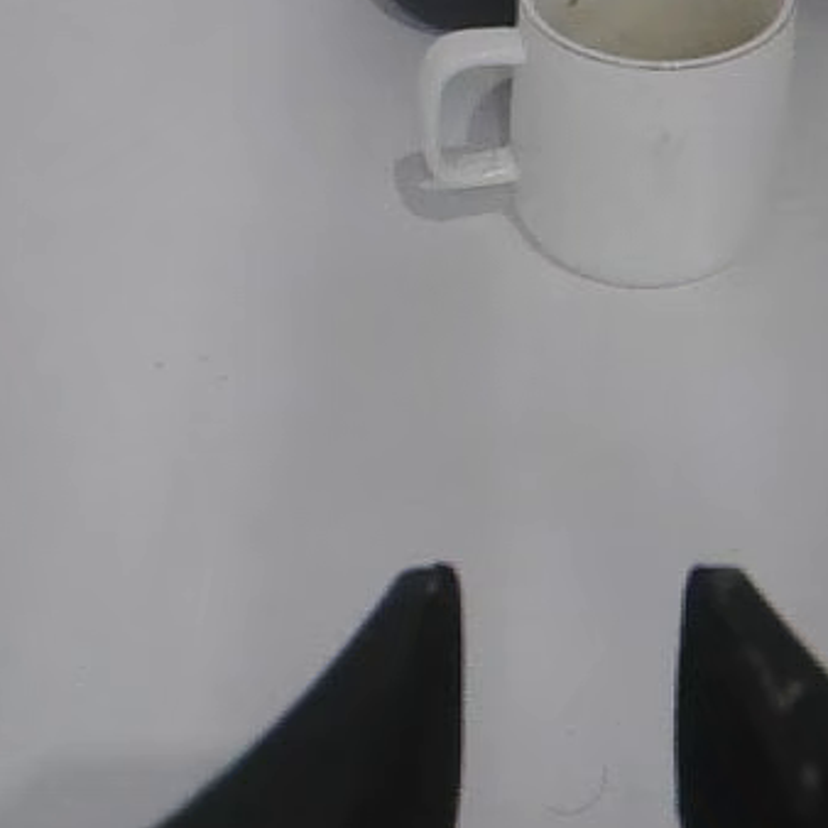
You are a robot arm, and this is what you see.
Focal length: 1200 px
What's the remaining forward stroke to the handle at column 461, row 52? 261 mm.
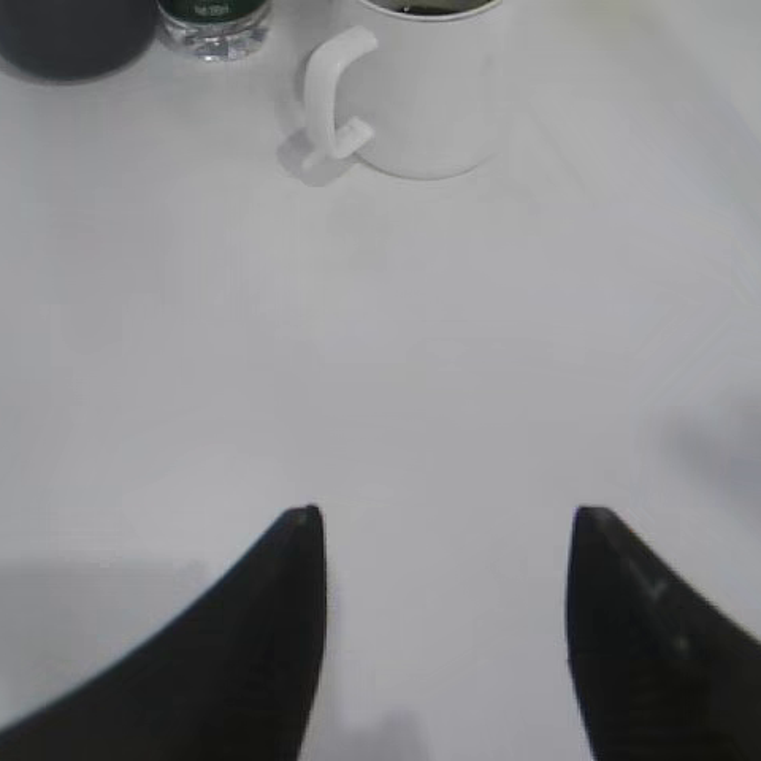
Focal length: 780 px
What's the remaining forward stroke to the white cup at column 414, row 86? 256 mm.
